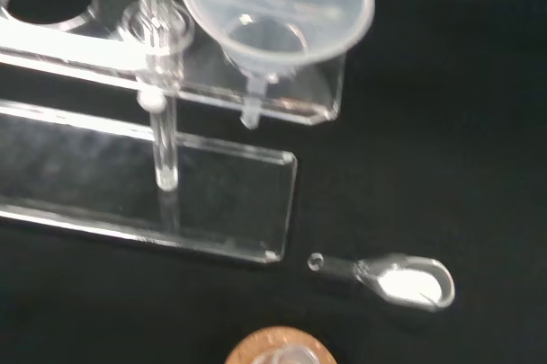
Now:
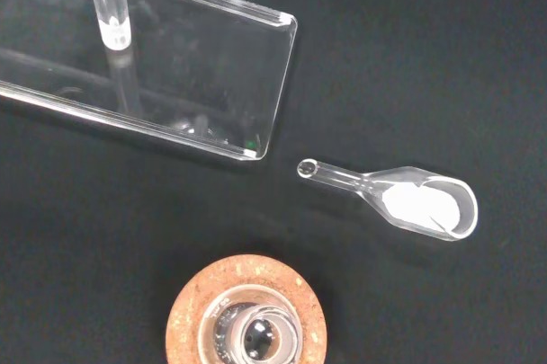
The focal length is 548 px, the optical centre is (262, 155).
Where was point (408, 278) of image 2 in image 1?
[407, 344]
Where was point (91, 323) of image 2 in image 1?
out of view
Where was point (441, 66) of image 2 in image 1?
[408, 179]
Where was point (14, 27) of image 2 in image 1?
[94, 182]
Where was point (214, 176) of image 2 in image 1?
[245, 275]
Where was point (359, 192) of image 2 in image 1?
[358, 278]
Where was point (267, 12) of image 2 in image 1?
[274, 153]
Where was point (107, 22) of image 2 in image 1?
[161, 170]
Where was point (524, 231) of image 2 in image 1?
[497, 299]
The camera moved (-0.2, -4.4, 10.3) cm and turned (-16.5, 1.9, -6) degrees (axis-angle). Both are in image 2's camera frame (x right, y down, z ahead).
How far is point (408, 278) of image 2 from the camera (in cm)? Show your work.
Match in image 1: (407, 344)
Lens distortion: small
With the camera's turn undone = (407, 344) rotated by (16.5, -1.9, 6) degrees = (369, 191)
Disparity in y = 191 - 278 = -87 px
Pixels from centre = 191 - 155 = 36 px
Depth = (focal length · move down - pixels from centre · move ahead) / disparity = (548 · (-4.4) - 36 · 10.3) / (-87) = (-2411.2 - 370.8) / (-87) = -2782 / (-87) = 32.0 cm
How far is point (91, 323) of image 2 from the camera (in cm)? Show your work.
Match in image 1: out of view, so can't triangulate
Estimated depth ≈ 27.8 cm
